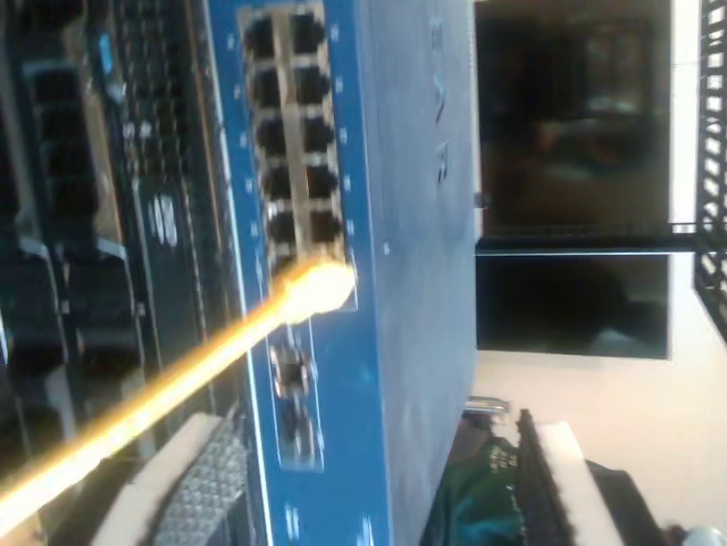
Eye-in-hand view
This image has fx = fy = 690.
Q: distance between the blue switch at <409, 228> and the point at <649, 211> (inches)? 110.8
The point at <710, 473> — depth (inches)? 143.0
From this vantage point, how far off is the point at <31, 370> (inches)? 9.2
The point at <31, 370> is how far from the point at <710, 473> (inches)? 158.0
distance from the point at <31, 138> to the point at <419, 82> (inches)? 5.3
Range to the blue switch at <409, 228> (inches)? 9.8
